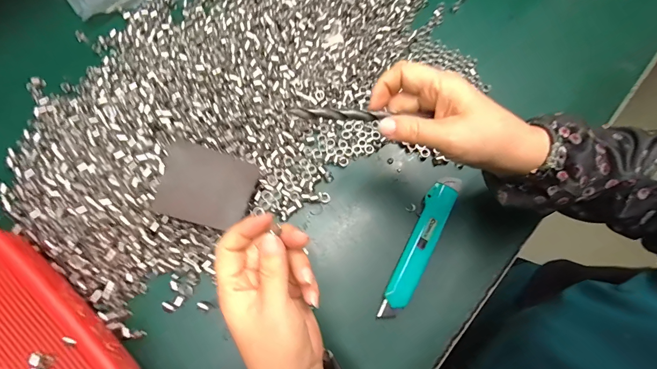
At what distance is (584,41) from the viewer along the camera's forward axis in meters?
0.446

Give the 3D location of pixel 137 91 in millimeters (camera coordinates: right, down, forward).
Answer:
(-207, -101, 360)

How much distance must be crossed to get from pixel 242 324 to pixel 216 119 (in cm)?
20.5

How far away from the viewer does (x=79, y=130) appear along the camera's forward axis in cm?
35.7

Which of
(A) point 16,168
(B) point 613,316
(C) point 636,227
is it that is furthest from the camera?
(A) point 16,168

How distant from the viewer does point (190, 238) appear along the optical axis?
12.99 inches

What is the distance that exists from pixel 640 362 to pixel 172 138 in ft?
1.242

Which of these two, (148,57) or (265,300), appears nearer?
(265,300)

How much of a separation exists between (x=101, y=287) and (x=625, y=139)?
46.6 cm

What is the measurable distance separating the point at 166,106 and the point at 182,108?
0.019m

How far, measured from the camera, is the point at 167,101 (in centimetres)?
34.3

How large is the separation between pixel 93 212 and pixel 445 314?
360 millimetres

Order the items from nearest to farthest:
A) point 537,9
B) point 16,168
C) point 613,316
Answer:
point 613,316 < point 16,168 < point 537,9

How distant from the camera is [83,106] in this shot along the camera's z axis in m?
0.373

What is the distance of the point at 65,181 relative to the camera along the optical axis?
13.06 inches

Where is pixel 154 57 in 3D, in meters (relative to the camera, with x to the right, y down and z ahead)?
(-0.205, -0.150, 0.390)

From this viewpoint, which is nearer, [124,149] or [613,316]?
[613,316]

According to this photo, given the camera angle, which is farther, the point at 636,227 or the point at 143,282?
the point at 143,282

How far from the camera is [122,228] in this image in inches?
12.58

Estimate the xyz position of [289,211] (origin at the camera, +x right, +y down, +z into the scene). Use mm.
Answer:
(-42, 29, 350)

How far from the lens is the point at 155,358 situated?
314 mm

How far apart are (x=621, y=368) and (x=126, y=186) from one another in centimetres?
39.0

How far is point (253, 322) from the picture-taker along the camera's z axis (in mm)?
213
